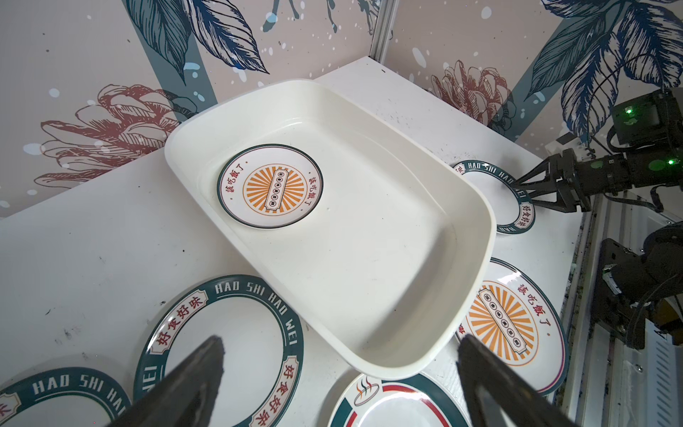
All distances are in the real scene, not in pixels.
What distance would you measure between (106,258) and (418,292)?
452 mm

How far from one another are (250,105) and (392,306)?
0.411 m

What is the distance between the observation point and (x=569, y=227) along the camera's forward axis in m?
0.498

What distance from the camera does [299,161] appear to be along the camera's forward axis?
0.472m

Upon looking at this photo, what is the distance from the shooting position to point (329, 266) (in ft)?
1.224

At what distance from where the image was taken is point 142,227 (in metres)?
0.368

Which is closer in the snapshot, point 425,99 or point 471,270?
point 471,270

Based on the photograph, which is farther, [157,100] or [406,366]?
[157,100]

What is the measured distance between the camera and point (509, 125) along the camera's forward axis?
0.685 m

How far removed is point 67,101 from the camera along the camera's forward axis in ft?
1.135

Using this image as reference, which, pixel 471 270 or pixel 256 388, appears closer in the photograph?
pixel 256 388

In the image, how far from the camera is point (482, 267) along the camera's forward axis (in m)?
0.311

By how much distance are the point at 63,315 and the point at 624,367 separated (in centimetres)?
77.5

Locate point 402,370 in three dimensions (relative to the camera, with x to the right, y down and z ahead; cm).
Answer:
(6.0, 14.6, 23.1)

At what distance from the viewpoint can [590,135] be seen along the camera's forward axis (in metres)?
0.582

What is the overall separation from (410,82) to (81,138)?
76.5cm

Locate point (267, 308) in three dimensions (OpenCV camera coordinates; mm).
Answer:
(-98, 126, 325)

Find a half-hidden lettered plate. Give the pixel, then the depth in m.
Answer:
(63, 384), 0.251 m
